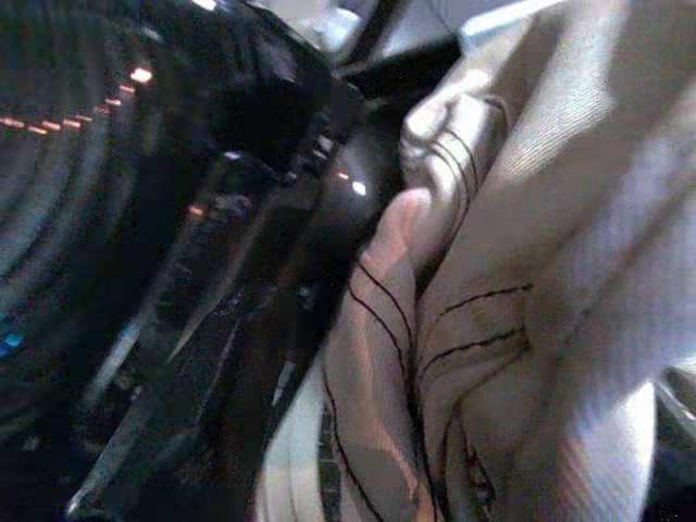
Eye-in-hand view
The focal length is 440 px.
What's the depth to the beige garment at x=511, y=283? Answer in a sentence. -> Seen from the camera, the beige garment at x=511, y=283 lies at a depth of 3in.
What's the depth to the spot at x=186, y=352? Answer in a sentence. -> Seen from the camera, the spot at x=186, y=352 lies at a depth of 3in.
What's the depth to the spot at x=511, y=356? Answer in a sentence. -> Seen from the camera, the spot at x=511, y=356 lies at a depth of 3in.
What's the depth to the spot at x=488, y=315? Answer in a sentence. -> Seen from the camera, the spot at x=488, y=315 lies at a depth of 3in.
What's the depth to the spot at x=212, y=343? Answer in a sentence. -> Seen from the camera, the spot at x=212, y=343 lies at a depth of 3in.
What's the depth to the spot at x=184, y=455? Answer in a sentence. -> Seen from the camera, the spot at x=184, y=455 lies at a depth of 3in.
